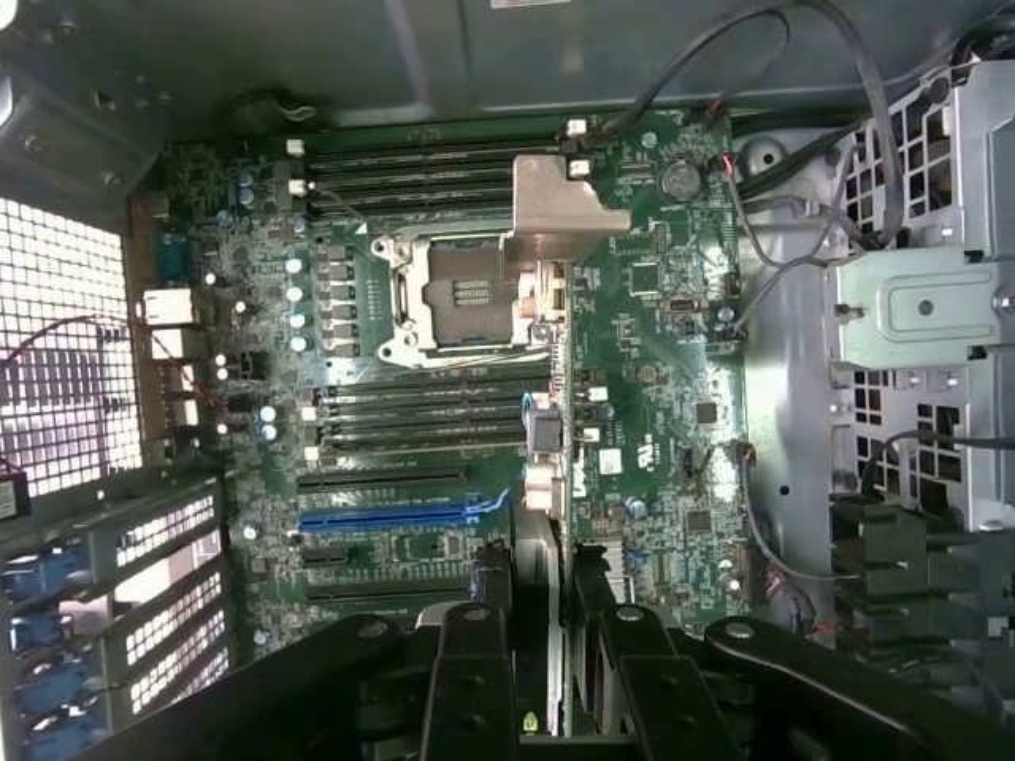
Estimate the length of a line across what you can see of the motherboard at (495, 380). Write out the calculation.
True span ~ 28.3 cm
Edges: (211, 396), (741, 367)
Span in pixels = sqrt((741 - 211)**2 + (396 - 367)**2) = 531 px
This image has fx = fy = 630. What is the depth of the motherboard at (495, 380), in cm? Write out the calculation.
Distance from the camera = focal length * true span / span in pixels = 630 * 28.3 / 531 = 33.6 cm
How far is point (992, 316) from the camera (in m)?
0.255
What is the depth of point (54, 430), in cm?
24.3
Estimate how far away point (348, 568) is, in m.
0.339
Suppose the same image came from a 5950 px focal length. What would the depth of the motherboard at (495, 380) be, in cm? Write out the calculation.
Distance from the camera = focal length * true span / span in pixels = 5950 * 28.3 / 531 = 317.1 cm
